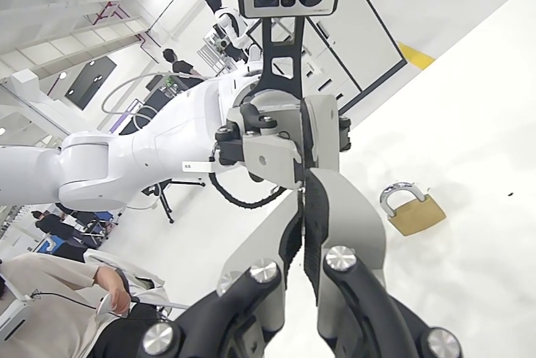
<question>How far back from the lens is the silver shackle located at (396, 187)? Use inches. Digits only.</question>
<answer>11</answer>
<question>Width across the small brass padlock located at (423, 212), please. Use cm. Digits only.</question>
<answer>4</answer>
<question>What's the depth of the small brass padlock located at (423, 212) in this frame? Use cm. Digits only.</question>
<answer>28</answer>
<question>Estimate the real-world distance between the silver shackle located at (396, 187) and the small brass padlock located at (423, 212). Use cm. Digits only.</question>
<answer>3</answer>
